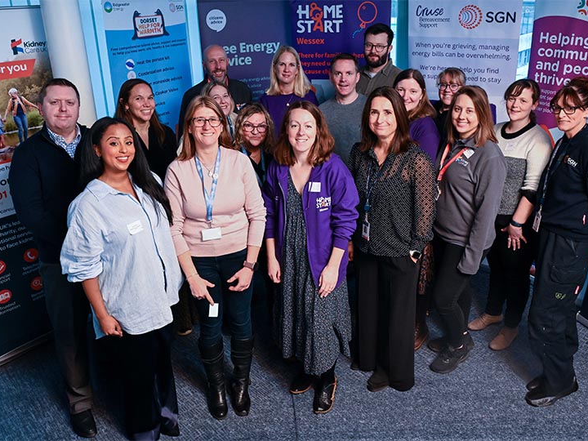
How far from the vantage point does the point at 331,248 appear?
111 inches

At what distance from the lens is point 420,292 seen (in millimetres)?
3442

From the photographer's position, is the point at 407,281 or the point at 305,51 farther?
the point at 305,51

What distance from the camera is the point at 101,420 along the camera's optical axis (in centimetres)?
303

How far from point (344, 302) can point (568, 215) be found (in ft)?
3.86

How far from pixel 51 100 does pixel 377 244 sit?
5.66 ft

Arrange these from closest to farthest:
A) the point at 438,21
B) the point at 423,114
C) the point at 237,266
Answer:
the point at 237,266
the point at 423,114
the point at 438,21

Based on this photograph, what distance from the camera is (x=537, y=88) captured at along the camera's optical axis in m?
3.08

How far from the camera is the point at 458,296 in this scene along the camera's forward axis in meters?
3.13

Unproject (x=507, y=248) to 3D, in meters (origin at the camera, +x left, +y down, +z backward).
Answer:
(-1.24, 0.16, -3.30)

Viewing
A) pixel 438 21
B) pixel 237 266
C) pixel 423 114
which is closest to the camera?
pixel 237 266

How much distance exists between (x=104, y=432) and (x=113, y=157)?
151 centimetres

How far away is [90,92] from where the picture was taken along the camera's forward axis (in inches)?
150

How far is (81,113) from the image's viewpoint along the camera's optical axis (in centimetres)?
379

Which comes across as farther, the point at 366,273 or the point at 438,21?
the point at 438,21

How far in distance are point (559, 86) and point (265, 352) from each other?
2609 millimetres

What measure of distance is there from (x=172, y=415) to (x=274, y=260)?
3.04ft

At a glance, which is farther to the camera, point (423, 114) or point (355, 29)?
point (355, 29)

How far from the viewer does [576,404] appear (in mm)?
2988

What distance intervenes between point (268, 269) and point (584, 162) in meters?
1.61

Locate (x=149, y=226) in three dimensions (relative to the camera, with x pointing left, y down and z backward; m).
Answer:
(0.59, 0.03, -2.35)

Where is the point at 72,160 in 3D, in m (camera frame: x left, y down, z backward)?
(1.08, -0.29, -2.80)

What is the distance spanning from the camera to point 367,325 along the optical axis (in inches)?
123
